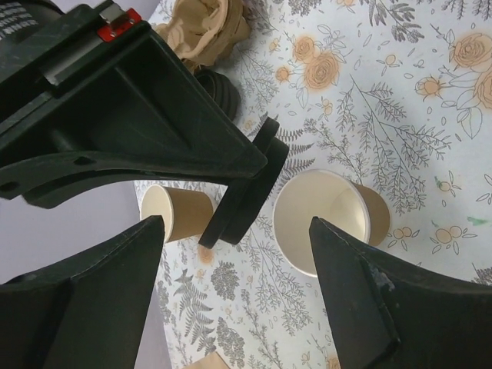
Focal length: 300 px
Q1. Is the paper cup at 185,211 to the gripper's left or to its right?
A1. Left

